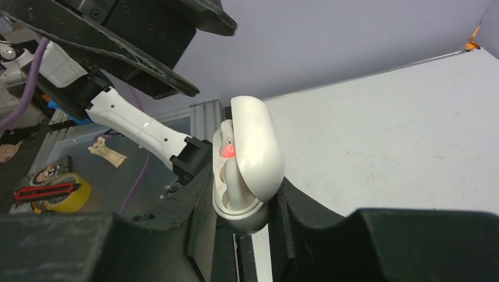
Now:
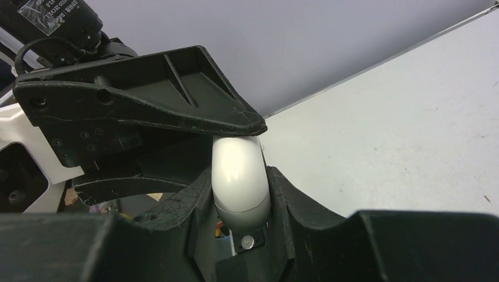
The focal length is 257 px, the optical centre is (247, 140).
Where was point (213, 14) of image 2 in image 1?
out of view
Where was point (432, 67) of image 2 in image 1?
[408, 89]
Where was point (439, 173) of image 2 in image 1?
[399, 183]
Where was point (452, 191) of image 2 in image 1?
[408, 200]
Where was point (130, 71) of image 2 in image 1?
moved
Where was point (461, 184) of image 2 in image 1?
[416, 195]
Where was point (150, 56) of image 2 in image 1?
moved
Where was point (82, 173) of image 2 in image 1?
[82, 74]
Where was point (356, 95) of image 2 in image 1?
[337, 100]
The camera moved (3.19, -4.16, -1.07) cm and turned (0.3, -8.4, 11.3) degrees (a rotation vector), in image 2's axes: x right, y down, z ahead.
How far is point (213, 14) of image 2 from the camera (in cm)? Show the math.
Match in image 1: out of view, so can't triangulate
Depth by eye ≈ 55.3 cm
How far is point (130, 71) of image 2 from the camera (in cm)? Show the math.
Match in image 1: it moved, so can't triangulate
Depth by eye ≈ 14.7 cm
